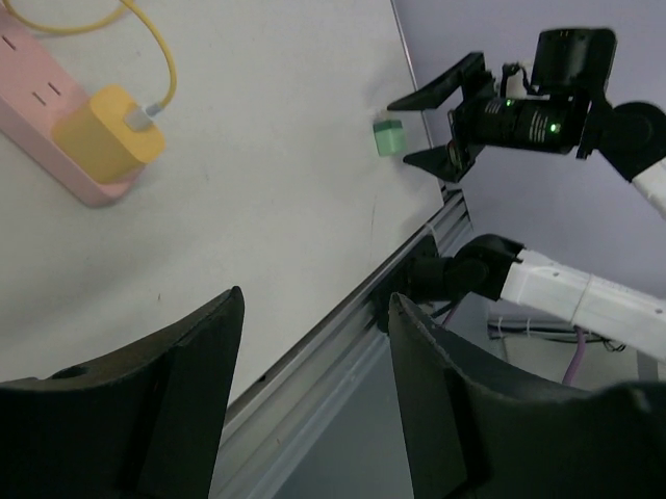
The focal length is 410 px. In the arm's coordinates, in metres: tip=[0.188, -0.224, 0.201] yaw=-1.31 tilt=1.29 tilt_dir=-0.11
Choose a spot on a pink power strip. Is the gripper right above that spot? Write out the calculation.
Pink power strip: at (40, 94)
Where the gripper would land: (96, 316)
Error right in the picture ≈ -0.060 m
Error up in the picture ≈ 0.119 m
Picture right, in the arm's axes = (cos(yaw), sin(yaw)) = (cos(-1.31), sin(-1.31)) = (0.258, -0.966)
Picture up, in the arm's axes = (-sin(yaw), cos(yaw)) = (0.966, 0.258)
Move = error right * picture right + error up * picture up = -0.060 * (0.258, -0.966) + 0.119 * (0.966, 0.258) = (0.099, 0.089) m
Target = tip + move = (0.188, -0.224) + (0.099, 0.089) = (0.287, -0.135) m
Length of the move = sqrt(0.099^2 + 0.089^2) = 0.133 m
Lined up (within 0.02 m)? 0.133 >= 0.02, so no
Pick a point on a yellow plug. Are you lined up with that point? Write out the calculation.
Yellow plug: at (94, 135)
Where the gripper would land: (96, 316)
Error right in the picture ≈ -0.039 m
Error up in the picture ≈ 0.093 m
Picture right, in the arm's axes = (cos(yaw), sin(yaw)) = (cos(-1.31), sin(-1.31)) = (0.258, -0.966)
Picture up, in the arm's axes = (-sin(yaw), cos(yaw)) = (0.966, 0.258)
Move = error right * picture right + error up * picture up = -0.039 * (0.258, -0.966) + 0.093 * (0.966, 0.258) = (0.080, 0.062) m
Target = tip + move = (0.188, -0.224) + (0.080, 0.062) = (0.268, -0.162) m
Length of the move = sqrt(0.080^2 + 0.062^2) = 0.101 m
Lined up (within 0.02 m)? 0.101 >= 0.02, so no
